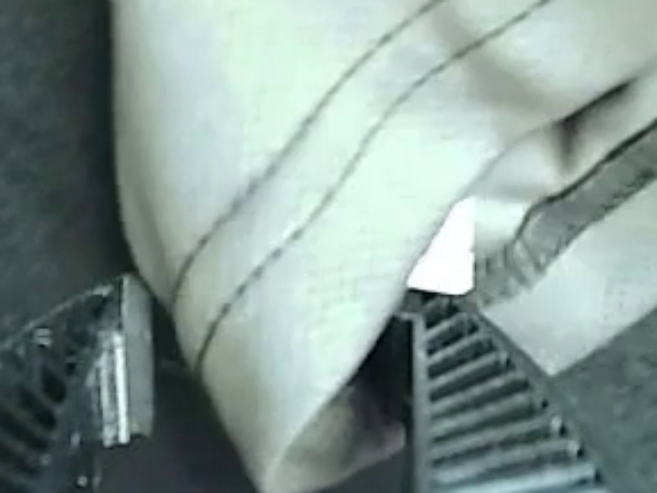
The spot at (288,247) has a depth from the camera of 0.119 m.
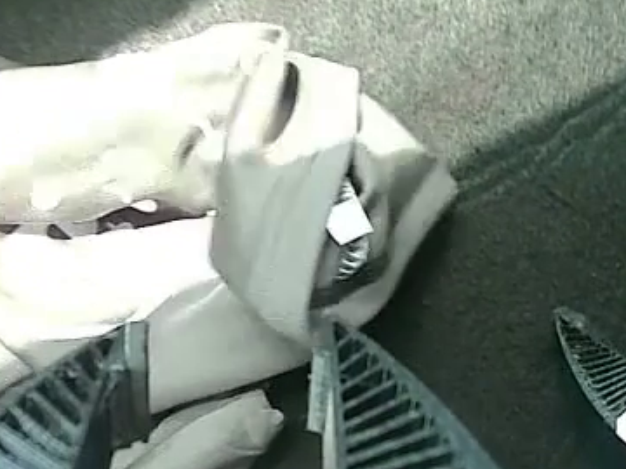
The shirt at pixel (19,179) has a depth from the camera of 0.287 m.
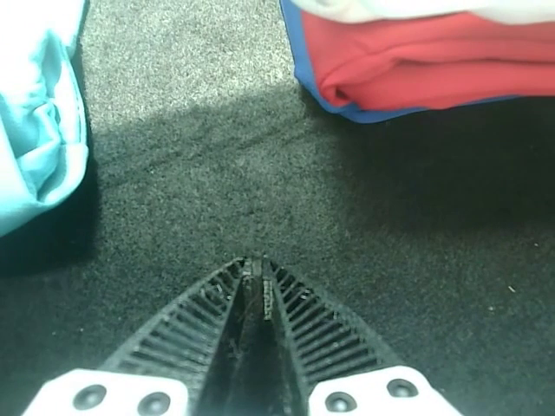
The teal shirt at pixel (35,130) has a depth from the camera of 0.146 m.
